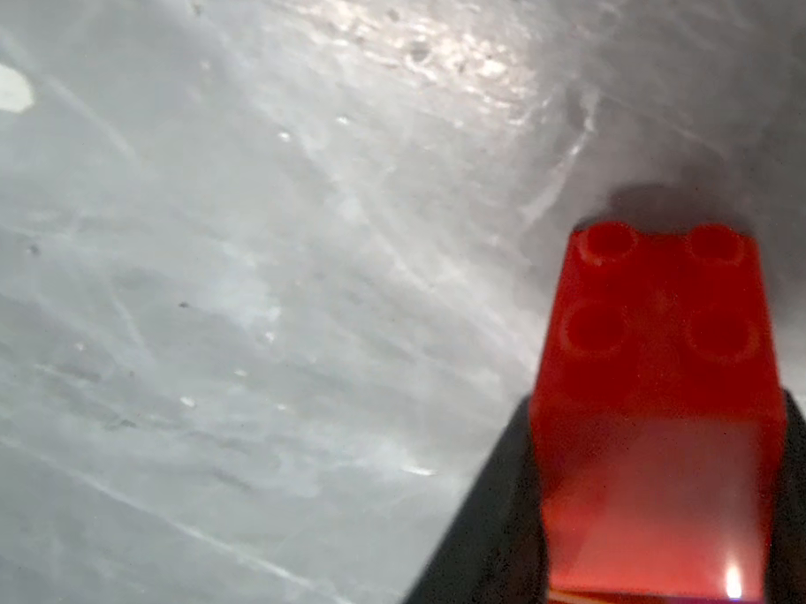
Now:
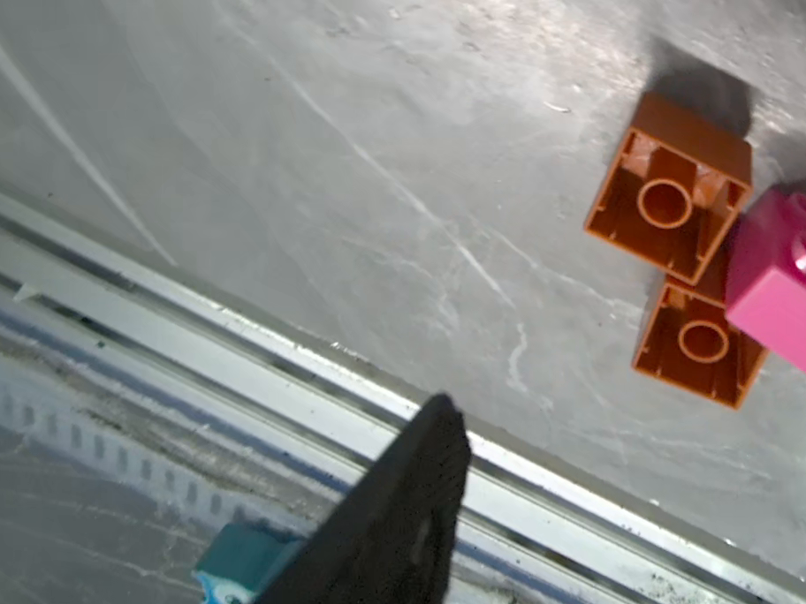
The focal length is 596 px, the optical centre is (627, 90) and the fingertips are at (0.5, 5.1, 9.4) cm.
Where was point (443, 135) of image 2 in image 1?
[288, 507]
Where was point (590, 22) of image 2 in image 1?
[440, 391]
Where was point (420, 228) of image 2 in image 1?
[287, 590]
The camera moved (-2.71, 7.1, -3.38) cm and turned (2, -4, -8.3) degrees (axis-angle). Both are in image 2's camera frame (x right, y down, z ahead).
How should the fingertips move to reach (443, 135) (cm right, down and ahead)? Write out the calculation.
Same point in image 1: (288, 507)
Lens distortion: small
Corrected for the turn = (288, 507) rotated by (-2, 4, 8.3) degrees = (278, 471)
Shift in y = 471 - 135 = 336 px
Pixels from centre = 471 - 90 = 381 px
Depth = (focal length * move down - pixels from centre * move ahead) / shift = (596 * 7.1 - 381 * (-3.38)) / 336 = (4231.6 - (-1287.78)) / 336 = 5519.38 / 336 = 16.4 cm
Right of the camera = (x - centre x) * depth / focal length = (443 - 627) * 16.4 / 596 = -5.1 cm
Down from the camera = (y - centre y) * depth / focal length = (135 - 90) * 16.4 / 596 = 1.2 cm
From the fingertips = (right, down, depth) - fingertips = (-5.1, 1.2, 16.4) - (0.5, 5.1, 9.4) = (-5.6, -3.9, 7.0) cm
Between the fingers? no
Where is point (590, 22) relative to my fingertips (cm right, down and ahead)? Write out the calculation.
Same point in image 1: (440, 391)
Lens distortion: small
Corrected for the turn = (440, 391) rotated by (-2, 4, 8.3) degrees = (439, 383)
Shift in y = 383 - 22 = 361 px
Pixels from centre = 383 - 90 = 293 px
Depth = (focal length * move down - pixels from centre * move ahead) / shift = (596 * 7.1 - 293 * (-3.38)) / 361 = (4231.6 - (-990.34)) / 361 = 5221.94 / 361 = 14.5 cm
Right of the camera ≈ -0.9 cm
Down from the camera ≈ -1.5 cm
From the fingertips = (right, down, depth) - fingertips = (-0.9, -1.5, 14.5) - (0.5, 5.1, 9.4) = (-1.4, -6.6, 5.1) cm
Between the fingers? no
